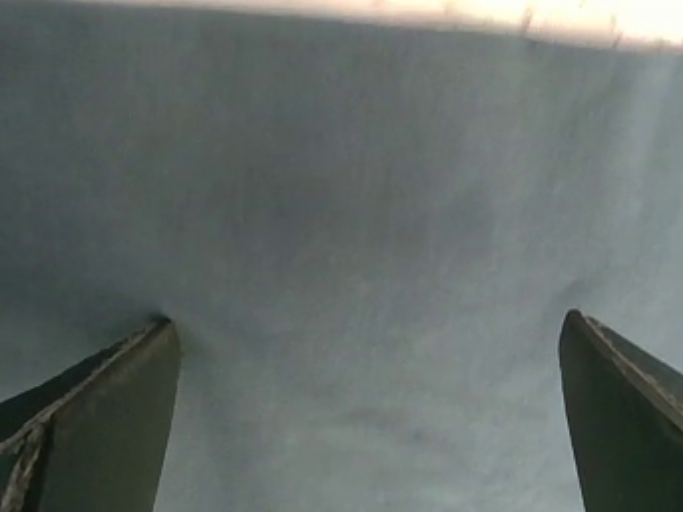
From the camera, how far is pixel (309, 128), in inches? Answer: 5.9 inches.
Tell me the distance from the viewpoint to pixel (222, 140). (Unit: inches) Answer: 5.8 inches.
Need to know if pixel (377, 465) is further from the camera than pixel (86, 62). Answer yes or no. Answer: Yes.
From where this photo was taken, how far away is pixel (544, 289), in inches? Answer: 7.1 inches.
